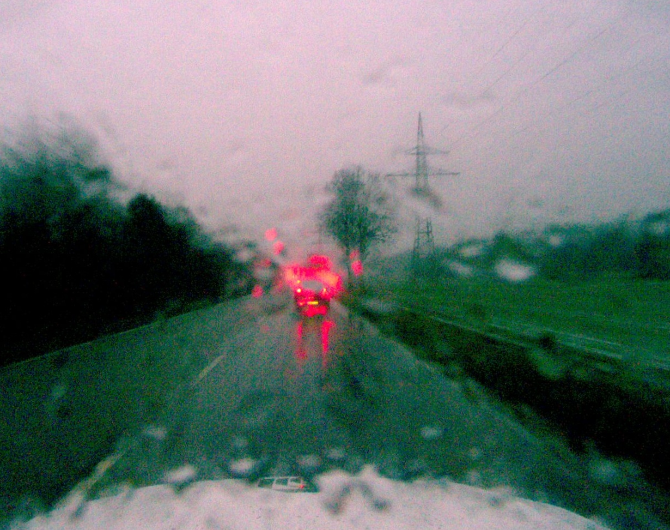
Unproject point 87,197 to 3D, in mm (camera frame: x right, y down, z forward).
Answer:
(-12304, -3262, 25198)

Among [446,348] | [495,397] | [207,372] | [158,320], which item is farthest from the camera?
[158,320]

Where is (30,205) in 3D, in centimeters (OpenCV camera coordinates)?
(-1424, -271, 2348)

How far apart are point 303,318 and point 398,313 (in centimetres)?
467

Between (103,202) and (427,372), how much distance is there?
76.1 ft

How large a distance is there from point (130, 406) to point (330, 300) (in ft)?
55.8

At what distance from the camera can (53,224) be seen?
851 inches

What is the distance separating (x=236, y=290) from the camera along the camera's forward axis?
5085 centimetres

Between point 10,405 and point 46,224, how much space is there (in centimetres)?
1907

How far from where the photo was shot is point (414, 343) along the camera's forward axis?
12617 millimetres

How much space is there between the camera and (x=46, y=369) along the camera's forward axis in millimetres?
9126

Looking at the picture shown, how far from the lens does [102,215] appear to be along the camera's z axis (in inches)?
1056

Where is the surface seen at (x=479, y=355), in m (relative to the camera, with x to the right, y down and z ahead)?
(2.55, 1.61, 9.72)

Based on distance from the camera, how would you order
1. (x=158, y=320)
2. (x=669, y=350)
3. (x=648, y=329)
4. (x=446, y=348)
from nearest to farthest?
1. (x=446, y=348)
2. (x=158, y=320)
3. (x=669, y=350)
4. (x=648, y=329)

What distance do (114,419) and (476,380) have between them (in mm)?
5220

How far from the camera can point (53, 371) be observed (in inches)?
345

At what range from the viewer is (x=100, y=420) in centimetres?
567

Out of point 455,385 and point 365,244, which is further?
point 365,244

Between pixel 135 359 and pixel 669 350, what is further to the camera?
pixel 669 350

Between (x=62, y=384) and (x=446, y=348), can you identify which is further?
(x=446, y=348)

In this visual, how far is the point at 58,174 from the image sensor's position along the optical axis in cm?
2267

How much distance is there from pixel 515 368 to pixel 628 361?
1136cm

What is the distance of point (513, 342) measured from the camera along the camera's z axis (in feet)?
73.5
